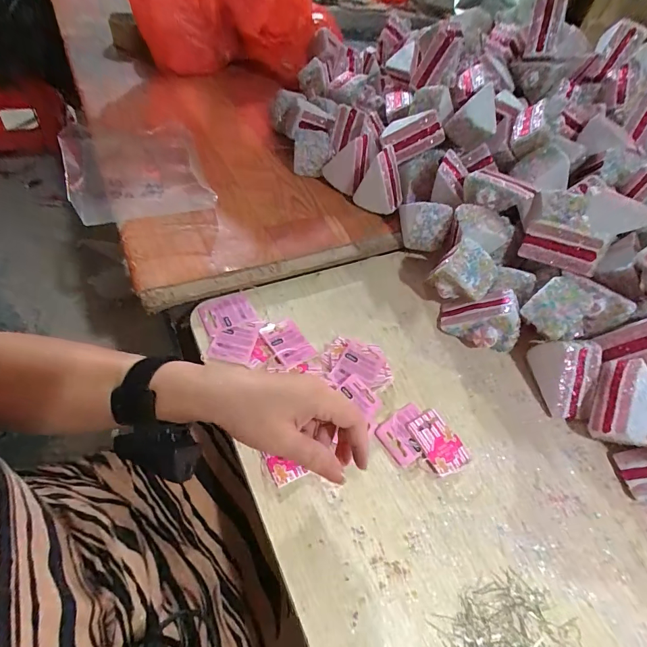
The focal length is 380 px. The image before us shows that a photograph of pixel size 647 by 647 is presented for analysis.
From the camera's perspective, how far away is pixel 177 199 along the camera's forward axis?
1.791 ft

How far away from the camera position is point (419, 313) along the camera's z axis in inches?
19.74

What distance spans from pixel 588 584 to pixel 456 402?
19.0cm

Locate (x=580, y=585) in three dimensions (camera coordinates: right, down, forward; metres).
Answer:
(0.228, 0.233, 0.339)

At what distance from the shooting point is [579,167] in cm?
57.4

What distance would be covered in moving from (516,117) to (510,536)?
567 millimetres

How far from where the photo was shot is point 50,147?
1.764 meters

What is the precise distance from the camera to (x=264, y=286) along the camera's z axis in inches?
19.07

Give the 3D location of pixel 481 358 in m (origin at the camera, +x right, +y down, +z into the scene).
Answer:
(0.194, 0.044, 0.469)

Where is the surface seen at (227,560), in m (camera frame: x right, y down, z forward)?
(-0.112, 0.279, 0.448)

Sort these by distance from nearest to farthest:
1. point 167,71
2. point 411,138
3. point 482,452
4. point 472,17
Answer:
point 482,452 < point 411,138 < point 472,17 < point 167,71

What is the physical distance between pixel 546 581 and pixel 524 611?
0.036 meters

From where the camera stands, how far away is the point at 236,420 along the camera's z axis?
28.2cm

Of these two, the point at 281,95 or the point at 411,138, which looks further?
the point at 281,95

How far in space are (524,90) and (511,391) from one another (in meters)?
0.529

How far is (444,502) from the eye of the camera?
0.364 meters

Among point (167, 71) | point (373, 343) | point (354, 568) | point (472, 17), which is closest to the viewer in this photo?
point (354, 568)

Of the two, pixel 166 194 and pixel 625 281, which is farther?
pixel 166 194

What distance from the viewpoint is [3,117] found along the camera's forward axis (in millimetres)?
1779

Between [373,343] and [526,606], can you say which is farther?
[373,343]

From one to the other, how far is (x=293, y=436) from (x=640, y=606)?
34.9 cm

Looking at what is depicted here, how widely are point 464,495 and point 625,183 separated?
0.508 m

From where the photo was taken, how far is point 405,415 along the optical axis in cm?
40.5
